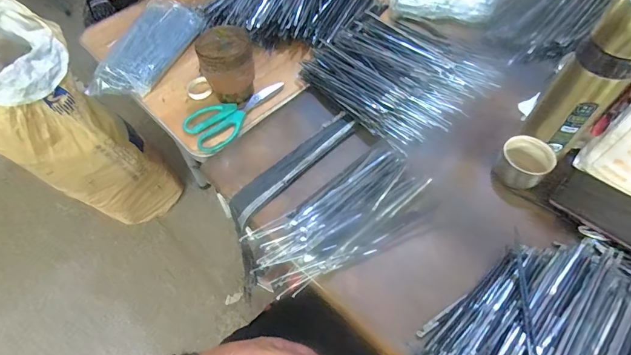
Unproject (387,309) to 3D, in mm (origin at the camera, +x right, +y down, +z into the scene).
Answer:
(83, 157, 438)

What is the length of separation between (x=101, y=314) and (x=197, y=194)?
0.450 meters

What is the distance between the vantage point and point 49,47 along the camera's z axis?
0.724 metres

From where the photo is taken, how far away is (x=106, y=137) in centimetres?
85.5

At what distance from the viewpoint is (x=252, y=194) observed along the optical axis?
0.520 metres

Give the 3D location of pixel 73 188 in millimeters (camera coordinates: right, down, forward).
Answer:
(-649, 30, 934)

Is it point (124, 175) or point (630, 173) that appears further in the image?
point (124, 175)

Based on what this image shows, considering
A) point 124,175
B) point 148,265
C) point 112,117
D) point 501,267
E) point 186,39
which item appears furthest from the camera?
point 148,265

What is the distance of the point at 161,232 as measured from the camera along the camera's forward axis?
1163 millimetres

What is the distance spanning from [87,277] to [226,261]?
0.436m

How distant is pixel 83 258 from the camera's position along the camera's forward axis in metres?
1.113

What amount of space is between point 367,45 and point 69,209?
116.8cm

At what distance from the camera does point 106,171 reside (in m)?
0.938

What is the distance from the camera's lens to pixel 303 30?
68.0 cm

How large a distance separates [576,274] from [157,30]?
29.73 inches

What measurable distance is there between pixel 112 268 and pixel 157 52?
2.485ft

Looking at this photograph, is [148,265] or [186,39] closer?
[186,39]

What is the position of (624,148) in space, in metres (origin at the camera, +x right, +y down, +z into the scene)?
(0.368, -0.034, 0.461)

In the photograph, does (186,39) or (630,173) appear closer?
(630,173)

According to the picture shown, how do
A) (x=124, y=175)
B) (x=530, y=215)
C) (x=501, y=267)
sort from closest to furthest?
(x=501, y=267) < (x=530, y=215) < (x=124, y=175)

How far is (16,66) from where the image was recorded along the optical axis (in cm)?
65.3

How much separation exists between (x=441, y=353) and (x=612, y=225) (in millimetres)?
337

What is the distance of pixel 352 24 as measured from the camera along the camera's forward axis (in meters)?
0.706
